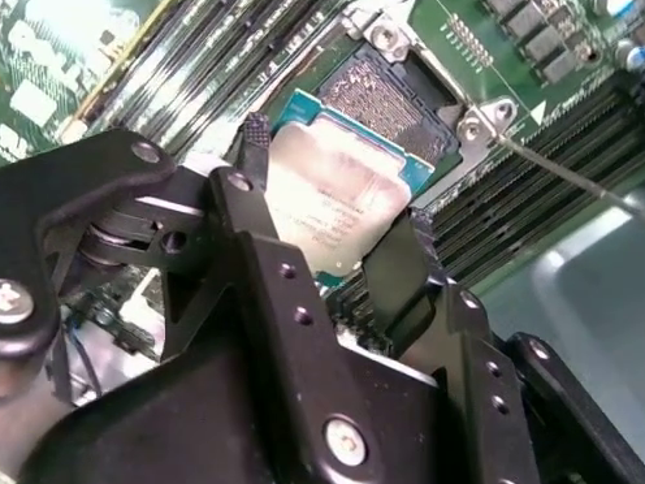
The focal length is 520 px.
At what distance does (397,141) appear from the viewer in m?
0.187

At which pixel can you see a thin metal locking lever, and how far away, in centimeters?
(570, 174), 15.3 centimeters

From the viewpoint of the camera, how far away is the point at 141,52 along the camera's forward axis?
16.6 centimetres

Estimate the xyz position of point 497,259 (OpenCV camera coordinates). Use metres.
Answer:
(0.072, 0.007, 0.219)

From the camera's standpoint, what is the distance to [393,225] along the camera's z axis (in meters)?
0.154

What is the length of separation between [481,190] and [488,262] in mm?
34

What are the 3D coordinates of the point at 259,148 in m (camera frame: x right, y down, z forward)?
(-0.016, -0.023, 0.129)

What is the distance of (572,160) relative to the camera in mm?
194

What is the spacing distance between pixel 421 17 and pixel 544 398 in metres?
0.121

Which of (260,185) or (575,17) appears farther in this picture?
(575,17)

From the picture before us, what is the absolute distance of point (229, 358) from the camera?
73mm

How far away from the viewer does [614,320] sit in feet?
0.603

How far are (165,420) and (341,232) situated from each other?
9.8 cm

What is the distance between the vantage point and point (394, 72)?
6.83 inches

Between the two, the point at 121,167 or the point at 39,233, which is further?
the point at 121,167

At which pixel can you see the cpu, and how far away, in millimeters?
(354, 184), 143 millimeters

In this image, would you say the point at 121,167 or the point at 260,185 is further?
the point at 260,185

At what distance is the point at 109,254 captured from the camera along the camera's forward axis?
97mm

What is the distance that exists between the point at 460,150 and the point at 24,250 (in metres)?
0.158
